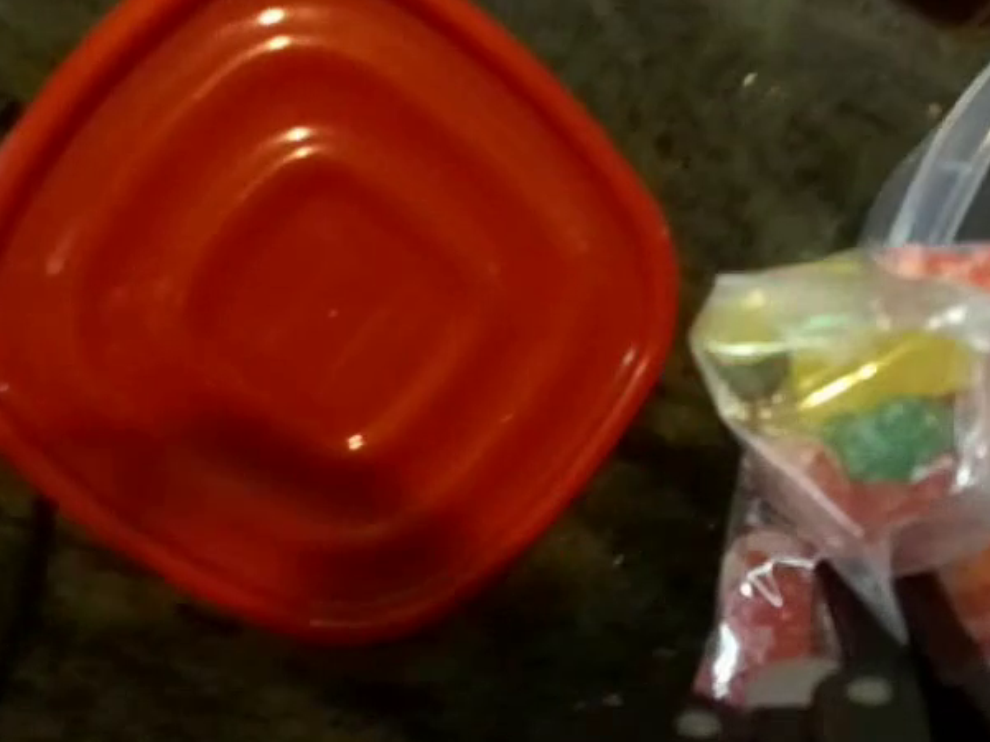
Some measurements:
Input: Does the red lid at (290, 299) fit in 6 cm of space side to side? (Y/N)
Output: N
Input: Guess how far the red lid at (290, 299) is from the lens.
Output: Its depth is about 29.8 cm.
